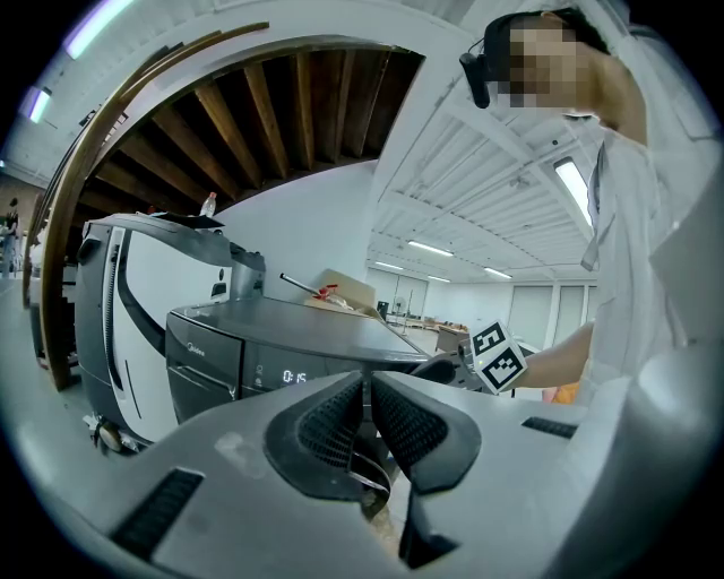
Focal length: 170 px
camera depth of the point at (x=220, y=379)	9.5 in.
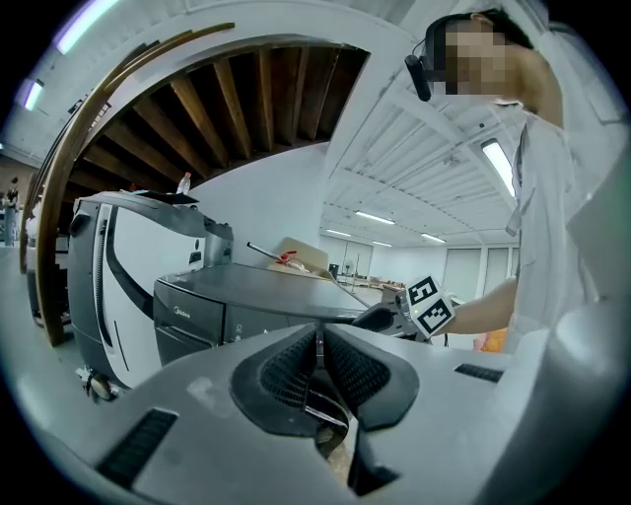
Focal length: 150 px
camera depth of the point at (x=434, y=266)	173.4 in.
